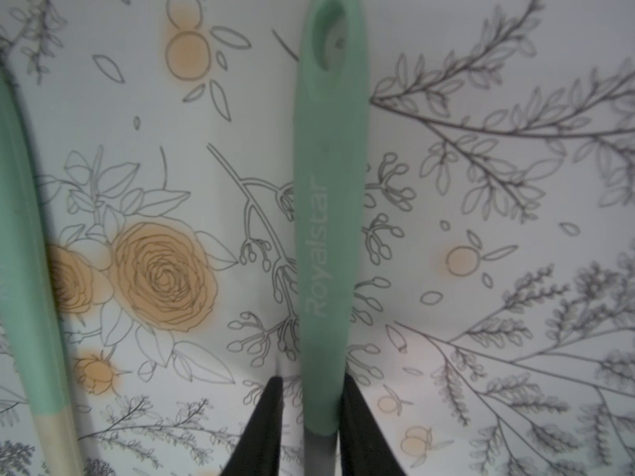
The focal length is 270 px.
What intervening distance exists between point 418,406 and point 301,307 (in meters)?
0.055

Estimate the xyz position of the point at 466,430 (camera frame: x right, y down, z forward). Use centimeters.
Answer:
(5.2, 6.3, 9.6)

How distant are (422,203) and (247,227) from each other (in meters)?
0.051

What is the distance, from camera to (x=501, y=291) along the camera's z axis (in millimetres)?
81

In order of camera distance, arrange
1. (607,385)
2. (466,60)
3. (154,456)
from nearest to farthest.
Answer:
(466,60) < (607,385) < (154,456)

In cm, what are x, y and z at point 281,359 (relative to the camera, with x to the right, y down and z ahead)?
(-1.3, 4.0, 9.4)

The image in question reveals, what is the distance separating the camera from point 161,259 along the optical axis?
0.287 feet

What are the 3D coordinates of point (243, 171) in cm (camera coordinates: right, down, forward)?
(-2.2, -1.8, 7.7)

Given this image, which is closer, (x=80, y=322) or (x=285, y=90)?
(x=285, y=90)

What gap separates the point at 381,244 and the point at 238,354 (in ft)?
0.205

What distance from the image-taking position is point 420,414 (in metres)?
0.096

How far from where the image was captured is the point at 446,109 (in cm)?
6.9

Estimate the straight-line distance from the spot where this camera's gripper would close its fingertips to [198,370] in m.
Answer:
0.041

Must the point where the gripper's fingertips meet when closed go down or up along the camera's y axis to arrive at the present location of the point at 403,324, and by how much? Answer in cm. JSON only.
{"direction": "up", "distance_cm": 2.4}

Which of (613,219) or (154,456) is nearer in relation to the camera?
(613,219)

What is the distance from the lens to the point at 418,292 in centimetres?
8.3

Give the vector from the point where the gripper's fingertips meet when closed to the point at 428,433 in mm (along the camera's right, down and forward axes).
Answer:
(43, 16, 2)

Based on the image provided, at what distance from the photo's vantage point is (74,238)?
0.088 meters

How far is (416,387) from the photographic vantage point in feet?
0.305

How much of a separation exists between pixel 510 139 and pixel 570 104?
14 mm

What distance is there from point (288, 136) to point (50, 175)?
79 mm

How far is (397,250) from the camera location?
8.0 centimetres

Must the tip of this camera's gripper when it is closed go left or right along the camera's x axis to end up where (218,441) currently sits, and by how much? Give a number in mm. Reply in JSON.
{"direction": "left", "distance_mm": 37}

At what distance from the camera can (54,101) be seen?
2.99 inches

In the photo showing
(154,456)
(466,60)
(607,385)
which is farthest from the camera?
(154,456)

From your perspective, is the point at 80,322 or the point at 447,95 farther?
the point at 80,322
